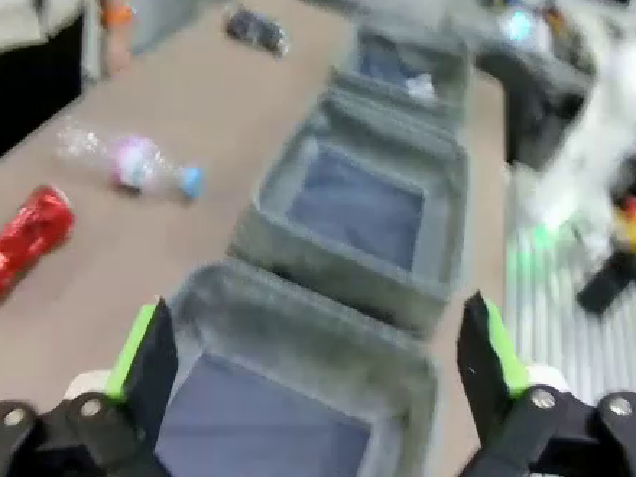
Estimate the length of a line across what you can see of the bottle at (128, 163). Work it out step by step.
Actual size ≈ 5.6 cm
Edges: (121, 184), (139, 135)
Apparent size = √((139 − 121)² + (184 − 135)²) = 52 px
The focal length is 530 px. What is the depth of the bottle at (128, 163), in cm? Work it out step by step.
Depth = focal length × actual size / apparent size = 530 × 5.6 / 52 = 57.1 cm
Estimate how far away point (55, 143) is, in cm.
58.8
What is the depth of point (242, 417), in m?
0.394
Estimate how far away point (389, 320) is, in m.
0.491
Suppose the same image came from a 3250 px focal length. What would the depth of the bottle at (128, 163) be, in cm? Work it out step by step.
Depth = focal length × actual size / apparent size = 3250 × 5.6 / 52 = 350.0 cm
